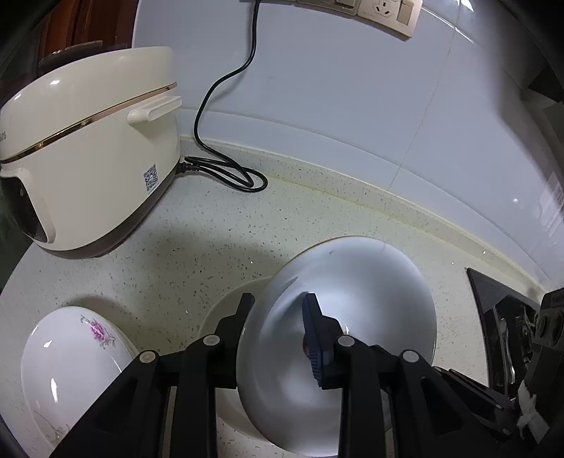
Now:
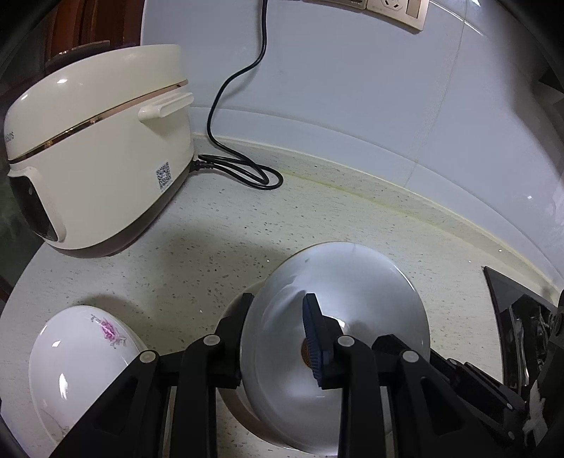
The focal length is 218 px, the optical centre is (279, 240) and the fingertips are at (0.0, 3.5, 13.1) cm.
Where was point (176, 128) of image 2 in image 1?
[164, 131]
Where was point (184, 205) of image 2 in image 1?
[170, 207]
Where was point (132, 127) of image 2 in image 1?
[122, 129]
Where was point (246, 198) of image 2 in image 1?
[231, 201]
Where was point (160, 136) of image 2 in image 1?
[148, 139]
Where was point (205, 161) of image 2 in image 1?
[191, 163]
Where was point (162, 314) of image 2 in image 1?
[149, 315]
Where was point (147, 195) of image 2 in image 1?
[135, 196]
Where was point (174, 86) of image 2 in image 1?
[163, 89]
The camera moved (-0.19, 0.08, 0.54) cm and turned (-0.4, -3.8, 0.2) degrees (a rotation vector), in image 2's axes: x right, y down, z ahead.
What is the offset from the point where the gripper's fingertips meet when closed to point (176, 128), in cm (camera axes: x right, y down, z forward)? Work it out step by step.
Match in image 1: (164, 131)
Lens distortion: too large to triangulate
Depth by eye ≈ 20.4 cm
Right of the camera ≈ -11.7 cm
Down from the camera ≈ -12.7 cm
Offset = (right, down, depth) - fingertips = (-11.7, -12.7, 20.4) - (0.0, 3.5, 13.1) = (-11.7, -16.2, 7.3) cm
Is that point where the fingertips would close? no
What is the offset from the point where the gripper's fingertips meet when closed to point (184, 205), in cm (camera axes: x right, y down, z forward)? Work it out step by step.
Match in image 1: (170, 207)
Lens distortion: too large to triangulate
Depth by eye ≈ 27.3 cm
Right of the camera ≈ -12.9 cm
Down from the camera ≈ -4.8 cm
Offset = (right, down, depth) - fingertips = (-12.9, -4.8, 27.3) - (0.0, 3.5, 13.1) = (-12.9, -8.3, 14.2) cm
Is that point where the fingertips would close? no
